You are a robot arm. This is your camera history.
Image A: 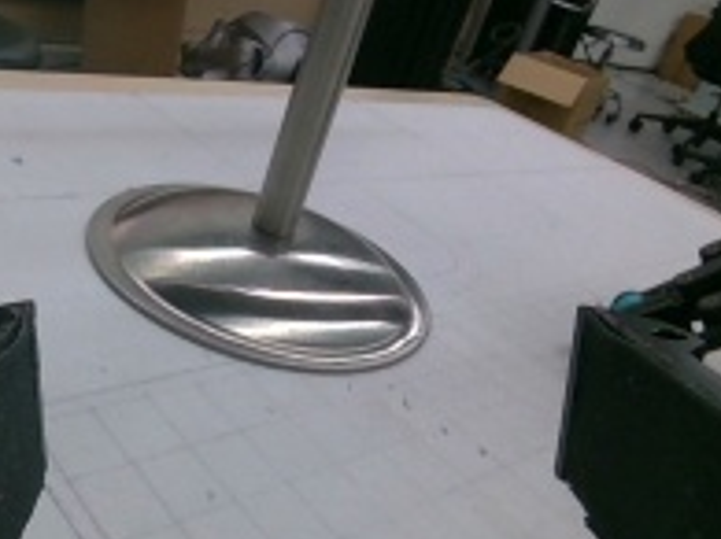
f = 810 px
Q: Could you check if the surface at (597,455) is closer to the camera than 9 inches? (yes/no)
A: Yes
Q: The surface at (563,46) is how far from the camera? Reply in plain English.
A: 149.7 inches, roughly.
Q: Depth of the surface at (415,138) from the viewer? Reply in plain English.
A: Roughly 23.6 inches from the viewpoint.
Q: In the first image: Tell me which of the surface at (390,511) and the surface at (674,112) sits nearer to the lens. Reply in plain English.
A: Pretty sure it's the surface at (390,511).
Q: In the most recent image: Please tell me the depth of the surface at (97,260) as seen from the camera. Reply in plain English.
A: Approximately 11.7 inches.
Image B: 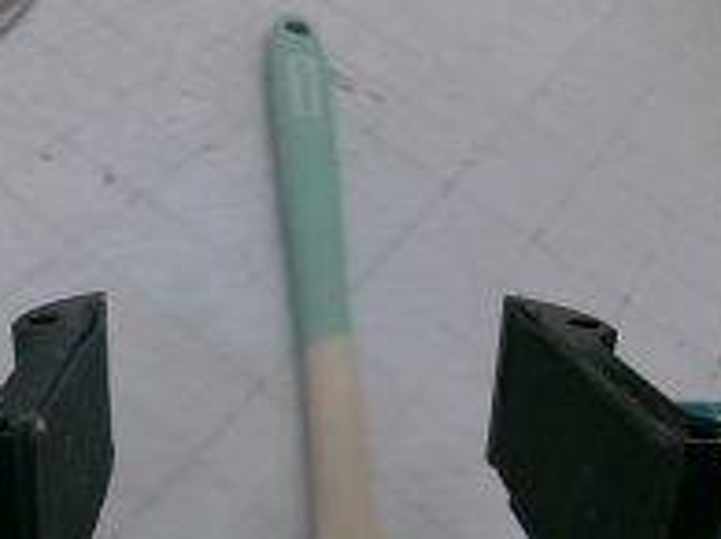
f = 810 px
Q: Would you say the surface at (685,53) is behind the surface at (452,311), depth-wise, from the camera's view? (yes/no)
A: Yes
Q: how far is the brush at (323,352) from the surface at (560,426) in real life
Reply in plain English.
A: Looks like 2.8 inches.
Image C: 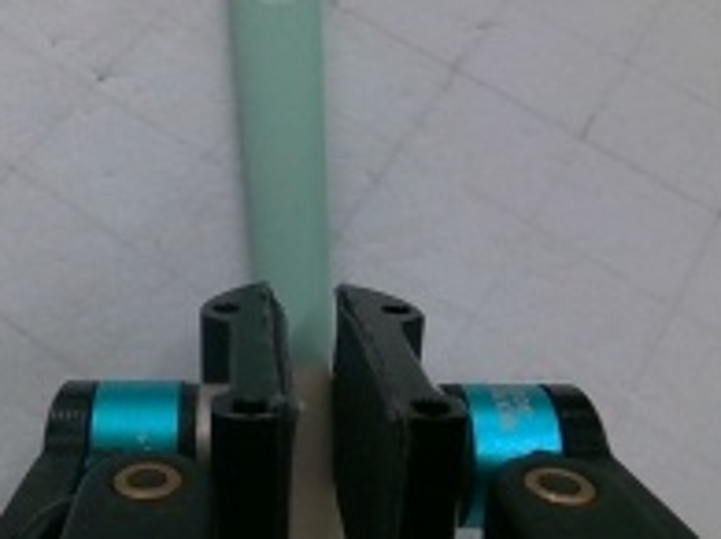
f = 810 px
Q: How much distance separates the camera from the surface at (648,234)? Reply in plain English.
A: It's about 5.3 inches away.
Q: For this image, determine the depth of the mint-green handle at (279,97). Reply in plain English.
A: I'd say 5.1 inches.
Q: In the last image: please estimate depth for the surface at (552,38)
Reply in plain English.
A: About 5.9 inches.
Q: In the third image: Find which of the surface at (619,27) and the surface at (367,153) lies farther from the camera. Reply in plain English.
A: Probably the surface at (619,27).
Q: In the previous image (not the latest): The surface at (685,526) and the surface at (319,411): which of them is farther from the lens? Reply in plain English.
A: The surface at (319,411).
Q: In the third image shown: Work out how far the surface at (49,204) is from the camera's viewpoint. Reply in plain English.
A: 4.7 inches, roughly.
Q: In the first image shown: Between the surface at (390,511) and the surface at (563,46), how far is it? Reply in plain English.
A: I get 150.3 inches.
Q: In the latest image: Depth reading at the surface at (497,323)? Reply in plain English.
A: It's 4.9 inches away.
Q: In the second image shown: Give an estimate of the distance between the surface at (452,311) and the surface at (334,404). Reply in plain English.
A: Estimated: 1.5 inches.
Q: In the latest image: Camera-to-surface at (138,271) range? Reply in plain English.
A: Depth: 4.6 inches.
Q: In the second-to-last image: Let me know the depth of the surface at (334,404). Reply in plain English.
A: It's roughly 5.9 inches from the lens.
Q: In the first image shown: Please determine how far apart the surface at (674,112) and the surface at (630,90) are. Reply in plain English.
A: Close to 8.9 inches.
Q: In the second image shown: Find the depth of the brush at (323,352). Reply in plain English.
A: That's 6.2 inches.
